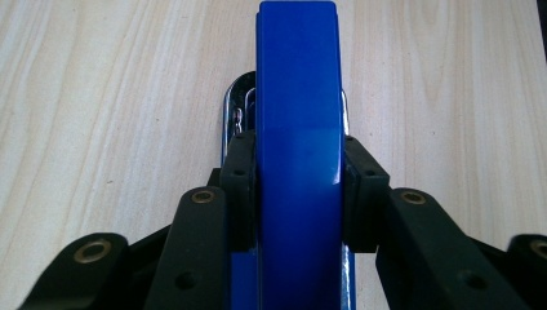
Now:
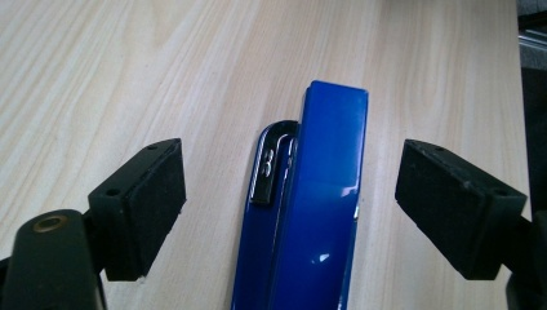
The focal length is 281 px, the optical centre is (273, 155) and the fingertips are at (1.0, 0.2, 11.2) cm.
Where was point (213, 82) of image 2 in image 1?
[185, 26]
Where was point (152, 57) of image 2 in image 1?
[110, 7]
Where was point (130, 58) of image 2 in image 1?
[85, 12]
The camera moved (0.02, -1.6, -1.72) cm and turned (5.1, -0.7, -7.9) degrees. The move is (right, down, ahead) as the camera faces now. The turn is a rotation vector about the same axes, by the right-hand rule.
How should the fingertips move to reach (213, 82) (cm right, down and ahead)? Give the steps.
In image 1: (185, 26)
Lens distortion: small
Corrected for the turn = (185, 26) rotated by (-5.1, 0.7, 7.9) degrees = (208, 45)
Disparity in y = 45 - 82 = -37 px
Pixels from centre = 45 - 155 = -110 px
Depth = (focal length · move down - pixels from centre · move ahead) / disparity = (281 · (-1.6) - (-110) · (-1.72)) / (-37) = (-449.6 - 189.2) / (-37) = -638.8 / (-37) = 17.3 cm
Right of the camera = (x - centre x) · depth / focal length = (213 - 273) · 17.3 / 281 = -3.7 cm
Down from the camera = (y - centre y) · depth / focal length = (82 - 155) · 17.3 / 281 = -4.5 cm
Offset = (right, down, depth) - fingertips = (-3.7, -4.5, 17.3) - (1.0, 0.2, 11.2) = (-4.7, -4.7, 6.1) cm
Between the fingers? no
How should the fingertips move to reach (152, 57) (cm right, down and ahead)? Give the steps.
In image 1: (110, 7)
Lens distortion: small
Corrected for the turn = (110, 7) rotated by (-5.1, 0.7, 7.9) degrees = (141, 19)
Disparity in y = 19 - 57 = -38 px
Pixels from centre = 19 - 155 = -136 px
Depth = (focal length · move down - pixels from centre · move ahead) / disparity = (281 · (-1.6) - (-136) · (-1.72)) / (-38) = (-449.6 - 233.92) / (-38) = -683.52 / (-38) = 18.0 cm
Right of the camera = (x - centre x) · depth / focal length = (152 - 273) · 18.0 / 281 = -7.8 cm
Down from the camera = (y - centre y) · depth / focal length = (57 - 155) · 18.0 / 281 = -6.3 cm
Offset = (right, down, depth) - fingertips = (-7.8, -6.3, 18.0) - (1.0, 0.2, 11.2) = (-8.8, -6.5, 6.8) cm
Between the fingers? no
